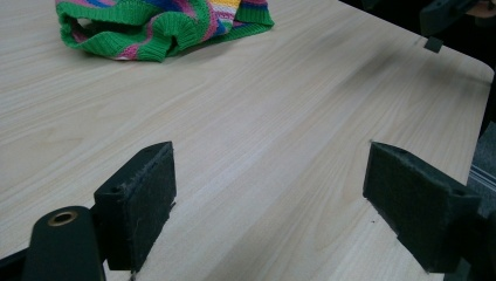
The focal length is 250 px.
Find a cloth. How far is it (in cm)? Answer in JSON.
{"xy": [121, 29], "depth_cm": 25.4}
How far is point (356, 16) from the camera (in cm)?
39.8
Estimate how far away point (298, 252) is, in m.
0.153
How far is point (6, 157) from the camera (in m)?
0.165
